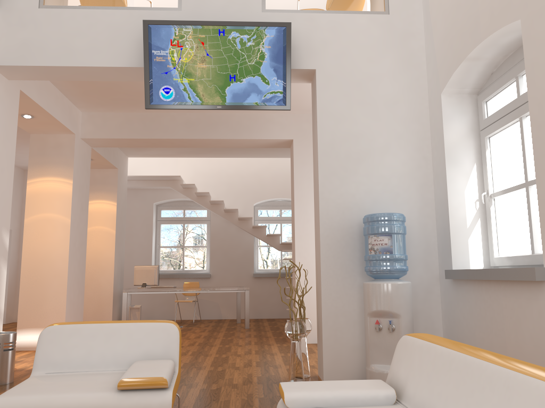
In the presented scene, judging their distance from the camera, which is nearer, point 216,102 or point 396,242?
point 396,242

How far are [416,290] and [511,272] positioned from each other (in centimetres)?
139

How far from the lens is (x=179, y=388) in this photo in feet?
13.5

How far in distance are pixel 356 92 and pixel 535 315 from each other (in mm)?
2630

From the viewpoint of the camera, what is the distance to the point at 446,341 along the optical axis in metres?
2.14

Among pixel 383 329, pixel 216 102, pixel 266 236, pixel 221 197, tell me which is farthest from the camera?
pixel 221 197

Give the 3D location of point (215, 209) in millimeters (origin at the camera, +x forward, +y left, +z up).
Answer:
(10192, 1224, -109)

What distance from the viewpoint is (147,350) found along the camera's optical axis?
311 cm

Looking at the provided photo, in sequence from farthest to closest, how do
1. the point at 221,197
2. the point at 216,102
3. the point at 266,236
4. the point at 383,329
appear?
the point at 221,197
the point at 266,236
the point at 216,102
the point at 383,329

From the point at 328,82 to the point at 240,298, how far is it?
6907mm

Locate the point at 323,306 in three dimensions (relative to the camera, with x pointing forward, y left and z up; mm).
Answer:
(4350, -473, -949)

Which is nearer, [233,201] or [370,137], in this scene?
[370,137]

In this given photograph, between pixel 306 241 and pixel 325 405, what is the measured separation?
15.5 ft

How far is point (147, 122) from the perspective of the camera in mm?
7043

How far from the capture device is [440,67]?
4.41 m

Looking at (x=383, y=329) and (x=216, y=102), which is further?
(x=216, y=102)

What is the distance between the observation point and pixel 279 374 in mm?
4636

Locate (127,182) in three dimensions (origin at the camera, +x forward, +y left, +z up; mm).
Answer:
(10192, 3132, 465)

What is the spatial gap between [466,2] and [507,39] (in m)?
0.55

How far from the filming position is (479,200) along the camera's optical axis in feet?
14.0

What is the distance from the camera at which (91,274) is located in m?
8.65

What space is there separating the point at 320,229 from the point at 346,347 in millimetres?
1103

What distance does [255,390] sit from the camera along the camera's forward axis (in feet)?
13.1
